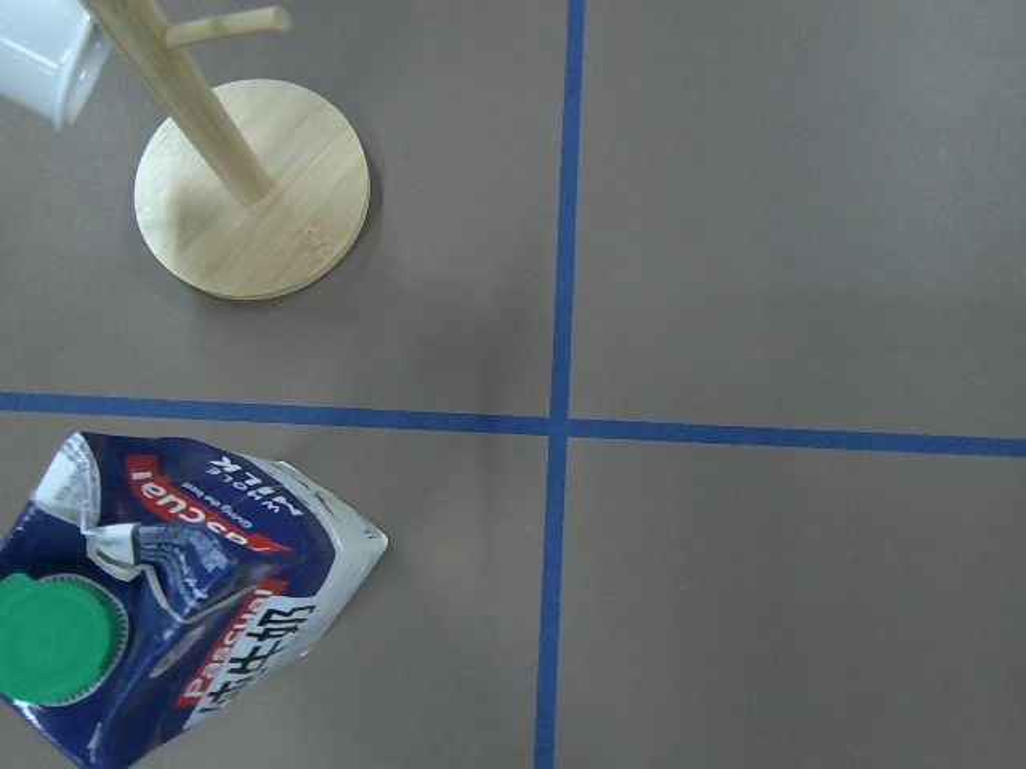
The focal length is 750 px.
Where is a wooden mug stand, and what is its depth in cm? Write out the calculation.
Pixel: (254, 177)
Opposite edges: (143, 157), (336, 109)
Size in the image = sqrt((336 - 143)**2 + (157 - 109)**2) = 199 px
True size ~ 11.0 cm
Depth = focal length * true size / size in the image = 750 * 11.0 / 199 = 41.5 cm
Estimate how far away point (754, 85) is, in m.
0.438
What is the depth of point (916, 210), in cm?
42.7
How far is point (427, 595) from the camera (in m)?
0.386
